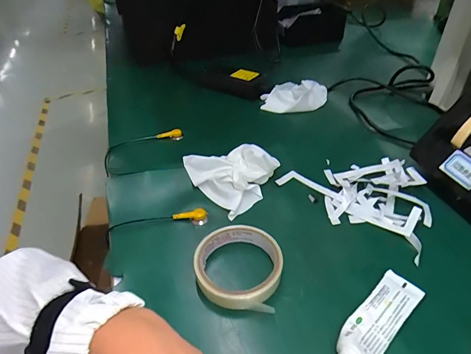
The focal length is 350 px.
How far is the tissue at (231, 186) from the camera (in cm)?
47.7
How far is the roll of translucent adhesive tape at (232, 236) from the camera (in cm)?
36.9
